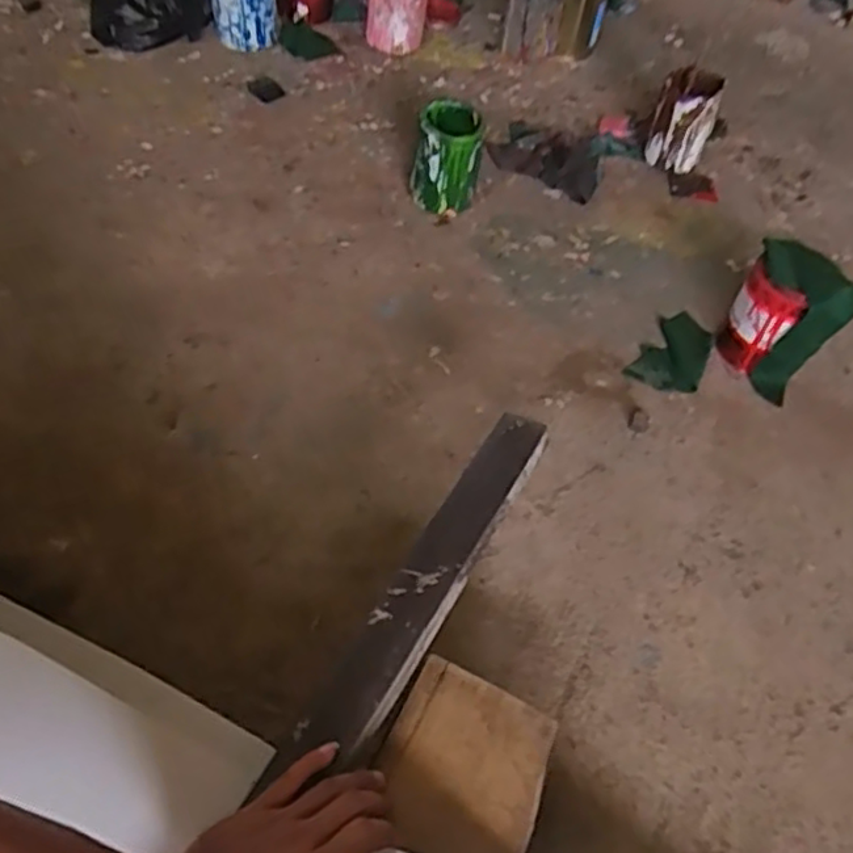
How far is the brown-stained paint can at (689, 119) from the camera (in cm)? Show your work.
Edge pixels: (702, 69), (664, 170)
True size ≈ 17.6 cm
Size in pixels = √((702 - 664)² + (170 - 69)²) = 108 px
Focal length ≈ 740 px
Distance from the camera = focal length × true size / size in pixels = 740 × 17.6 / 108 = 120.6 cm
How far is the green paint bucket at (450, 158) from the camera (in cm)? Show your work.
Edge pixels: (457, 100), (439, 217)
True size ≈ 17.8 cm
Size in pixels = √((457 - 439)² + (217 - 100)²) = 118 px
Distance from the camera = focal length × true size / size in pixels = 740 × 17.8 / 118 = 111.6 cm
